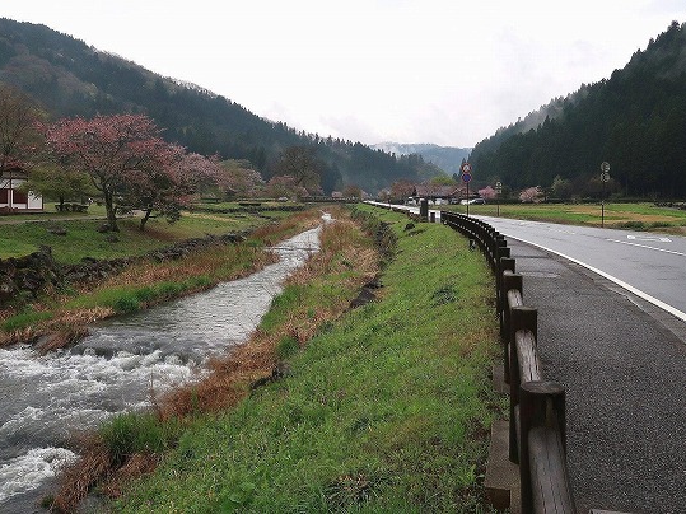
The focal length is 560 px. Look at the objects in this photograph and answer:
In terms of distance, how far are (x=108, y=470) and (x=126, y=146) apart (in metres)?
28.2

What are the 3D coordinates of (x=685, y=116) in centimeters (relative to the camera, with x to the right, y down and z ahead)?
(4373, -1797, 7248)

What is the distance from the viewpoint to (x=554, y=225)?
34261 millimetres

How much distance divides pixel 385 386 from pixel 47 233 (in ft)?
76.6

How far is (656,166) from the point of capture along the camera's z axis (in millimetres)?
73010

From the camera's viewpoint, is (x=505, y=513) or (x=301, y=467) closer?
(x=505, y=513)

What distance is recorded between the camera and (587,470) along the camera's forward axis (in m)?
3.93

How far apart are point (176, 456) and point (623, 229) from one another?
2974 centimetres

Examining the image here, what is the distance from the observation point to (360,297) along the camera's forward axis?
50.5ft

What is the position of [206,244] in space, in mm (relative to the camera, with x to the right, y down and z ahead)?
(-7693, -678, 31213)

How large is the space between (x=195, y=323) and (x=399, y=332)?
7654mm

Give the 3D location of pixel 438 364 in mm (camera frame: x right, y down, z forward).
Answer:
(1122, 1269, 6598)

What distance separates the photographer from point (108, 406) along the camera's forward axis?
9388mm

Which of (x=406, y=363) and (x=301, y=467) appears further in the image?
(x=406, y=363)

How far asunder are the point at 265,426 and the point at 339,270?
1459 cm

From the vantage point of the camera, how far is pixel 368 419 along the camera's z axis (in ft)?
18.9

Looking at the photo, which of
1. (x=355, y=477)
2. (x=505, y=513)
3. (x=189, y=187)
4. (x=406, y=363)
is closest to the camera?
(x=505, y=513)

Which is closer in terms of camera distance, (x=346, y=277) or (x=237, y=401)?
(x=237, y=401)

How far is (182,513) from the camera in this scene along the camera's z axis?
508 centimetres

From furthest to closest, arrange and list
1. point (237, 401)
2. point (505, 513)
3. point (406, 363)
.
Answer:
point (237, 401) → point (406, 363) → point (505, 513)

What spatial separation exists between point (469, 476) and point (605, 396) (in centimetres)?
205

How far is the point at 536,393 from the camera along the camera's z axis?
7.88 ft

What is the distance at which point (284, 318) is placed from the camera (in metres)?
14.7
